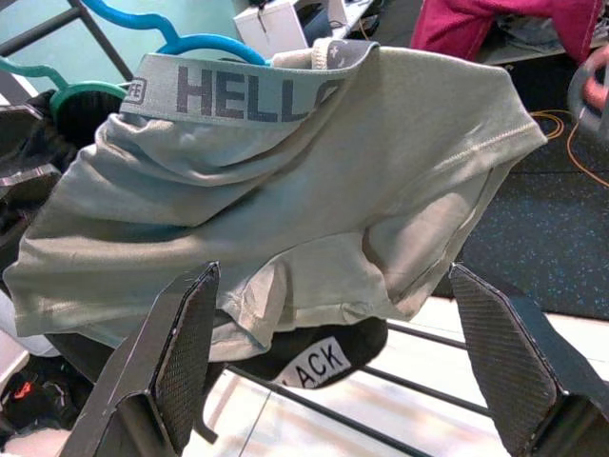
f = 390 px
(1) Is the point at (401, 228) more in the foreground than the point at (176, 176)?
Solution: no
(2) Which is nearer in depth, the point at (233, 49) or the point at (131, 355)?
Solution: the point at (131, 355)
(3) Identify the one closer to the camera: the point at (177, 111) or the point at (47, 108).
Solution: the point at (177, 111)
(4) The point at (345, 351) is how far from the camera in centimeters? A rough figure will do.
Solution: 44 centimetres
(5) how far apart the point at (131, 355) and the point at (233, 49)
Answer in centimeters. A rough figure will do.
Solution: 16 centimetres
